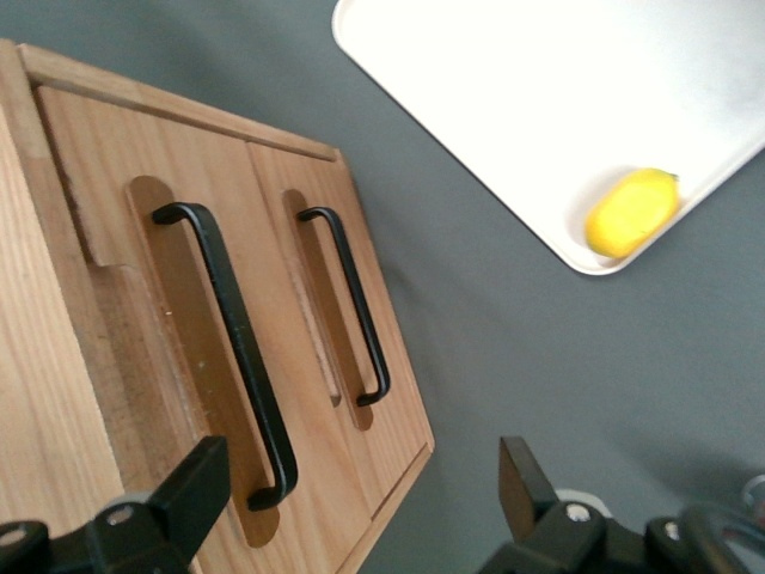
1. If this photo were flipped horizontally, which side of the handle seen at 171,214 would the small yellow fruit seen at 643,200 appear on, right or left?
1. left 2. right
1
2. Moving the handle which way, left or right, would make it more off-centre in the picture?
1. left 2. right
1
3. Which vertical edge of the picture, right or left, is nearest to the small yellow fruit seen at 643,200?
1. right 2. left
1
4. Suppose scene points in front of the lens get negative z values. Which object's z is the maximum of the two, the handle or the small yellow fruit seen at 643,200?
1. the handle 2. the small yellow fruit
1
